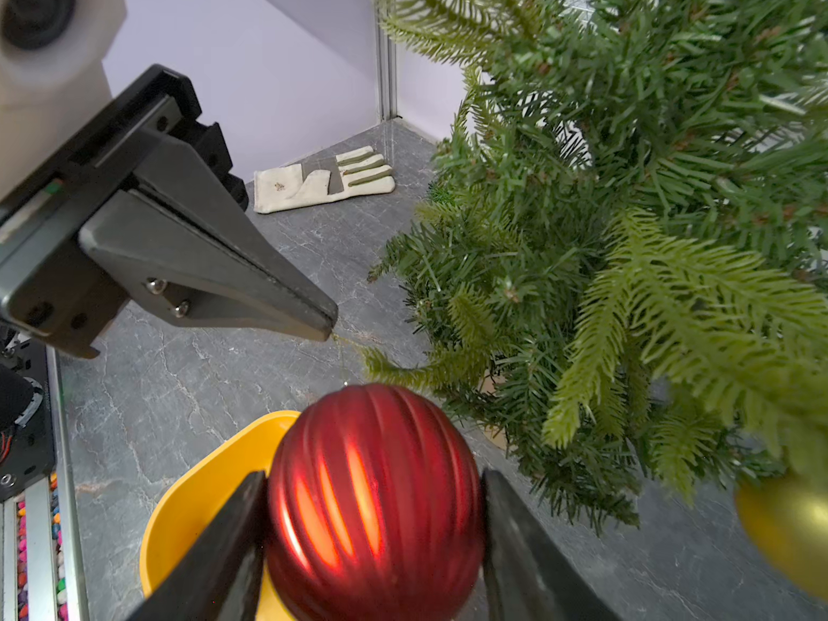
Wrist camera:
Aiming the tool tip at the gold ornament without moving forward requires 16.8 centimeters to the right and 5.8 centimeters down.
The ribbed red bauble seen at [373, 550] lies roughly 2.6 centimeters from the fingertips.
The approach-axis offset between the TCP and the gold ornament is 2.8 centimeters.
